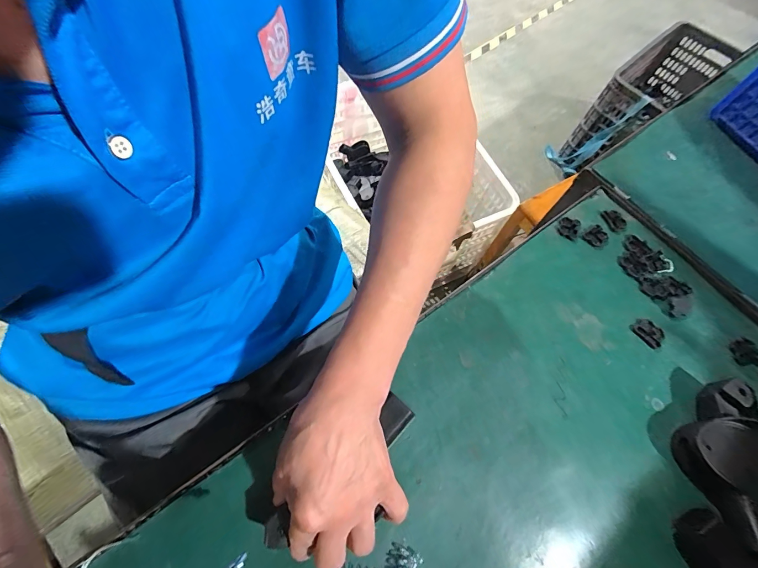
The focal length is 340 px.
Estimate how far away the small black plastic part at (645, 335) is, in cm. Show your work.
Endpoints: (634, 321), (662, 345)
Actual span ~ 4.1 cm
Span in the image = sqrt((662 - 634)**2 + (345 - 321)**2) = 37 px
Depth = focal length * actual span / span in the image = 340 * 4.1 / 37 = 37.7 cm
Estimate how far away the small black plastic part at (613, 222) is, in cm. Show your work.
Endpoints: (605, 210), (621, 231)
Actual span ~ 3.5 cm
Span in the image = sqrt((621 - 605)**2 + (231 - 210)**2) = 26 px
Depth = focal length * actual span / span in the image = 340 * 3.5 / 26 = 45.8 cm
